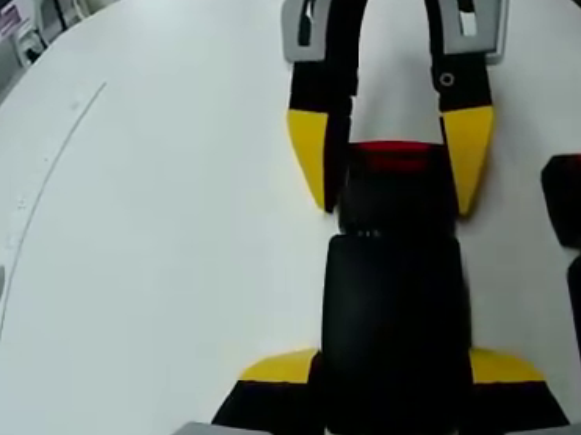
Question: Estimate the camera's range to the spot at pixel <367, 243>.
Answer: Approximately 4.3 inches

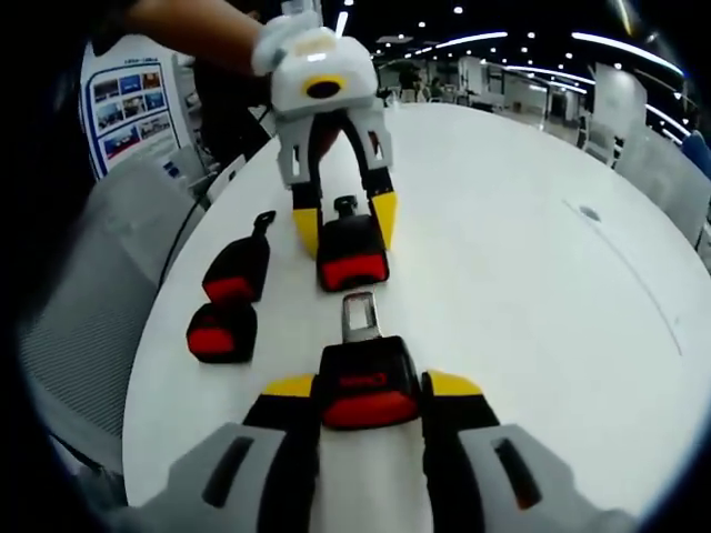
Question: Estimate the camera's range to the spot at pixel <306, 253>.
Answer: Approximately 8.5 inches

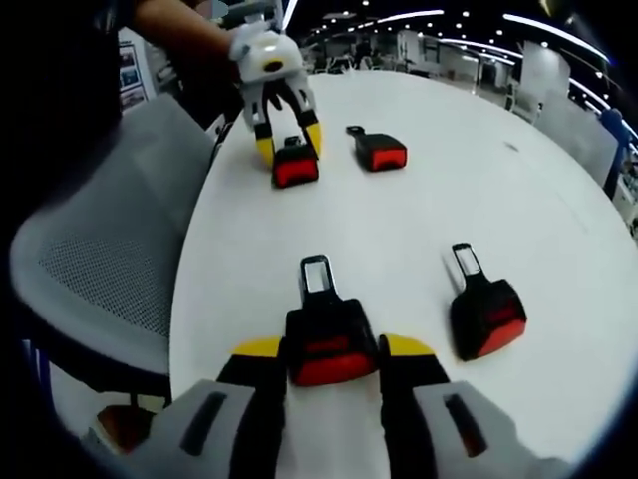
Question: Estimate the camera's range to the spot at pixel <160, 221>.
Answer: Approximately 8.0 inches

